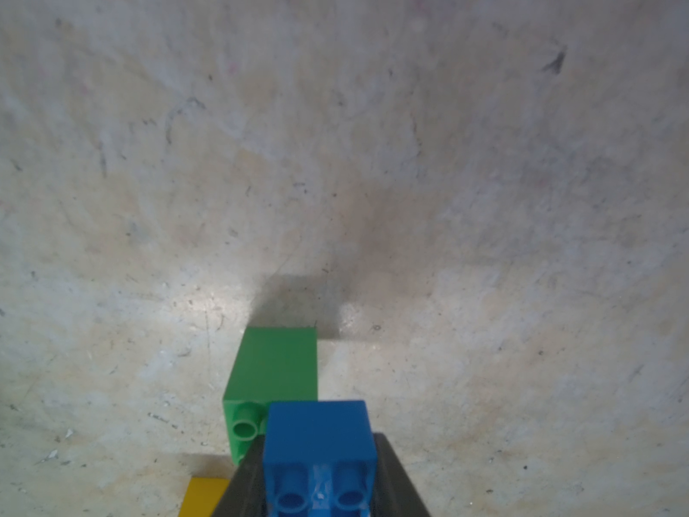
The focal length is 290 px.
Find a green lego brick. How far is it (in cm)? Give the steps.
Location: (274, 374)
Edges: (223, 396), (317, 396)
Apparent span = 317 - 223 = 94 px
Real span ≈ 3.2 cm
Distance from the camera = focal length · real span / apparent span = 290 · 3.2 / 94 = 9.9 cm
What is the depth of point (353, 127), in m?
0.096
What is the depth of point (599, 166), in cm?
10.3
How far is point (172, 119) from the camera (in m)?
0.095
